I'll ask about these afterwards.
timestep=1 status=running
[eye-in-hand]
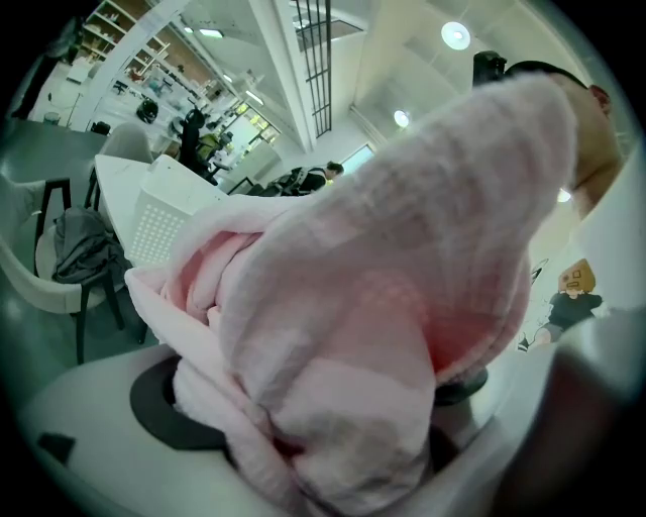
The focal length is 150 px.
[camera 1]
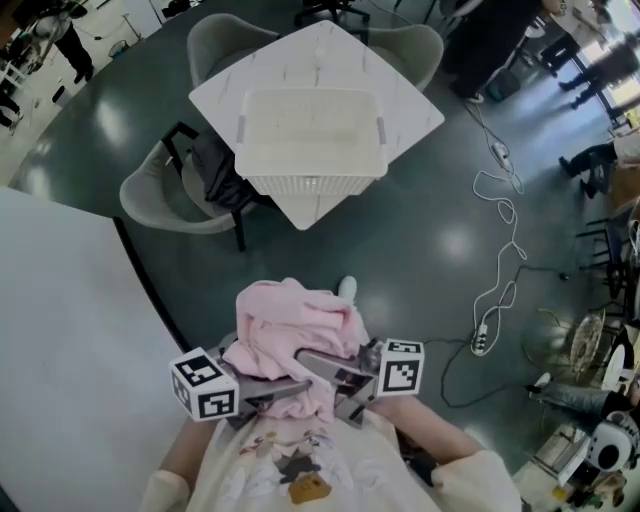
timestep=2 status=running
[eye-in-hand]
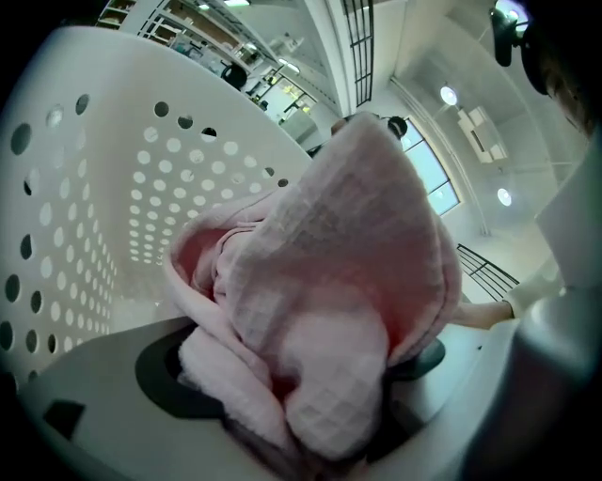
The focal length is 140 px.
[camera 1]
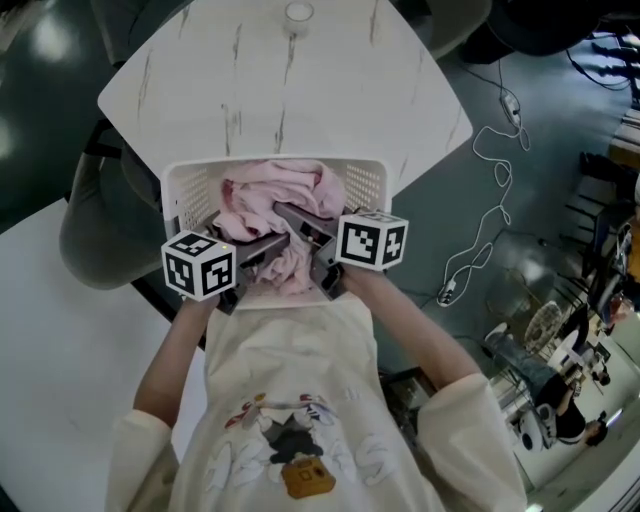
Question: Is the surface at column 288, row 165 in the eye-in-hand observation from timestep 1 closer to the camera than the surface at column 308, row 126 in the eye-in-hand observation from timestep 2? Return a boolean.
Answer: False

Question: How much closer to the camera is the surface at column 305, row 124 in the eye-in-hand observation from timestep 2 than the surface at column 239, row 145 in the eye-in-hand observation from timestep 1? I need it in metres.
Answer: 0.74 meters.

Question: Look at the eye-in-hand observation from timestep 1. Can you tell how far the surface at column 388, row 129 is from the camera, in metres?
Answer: 4.11 meters.

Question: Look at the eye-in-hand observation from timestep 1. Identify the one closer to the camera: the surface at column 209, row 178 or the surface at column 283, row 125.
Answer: The surface at column 209, row 178.

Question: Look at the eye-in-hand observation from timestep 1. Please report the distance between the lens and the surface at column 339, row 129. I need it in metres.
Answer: 4.56 meters.

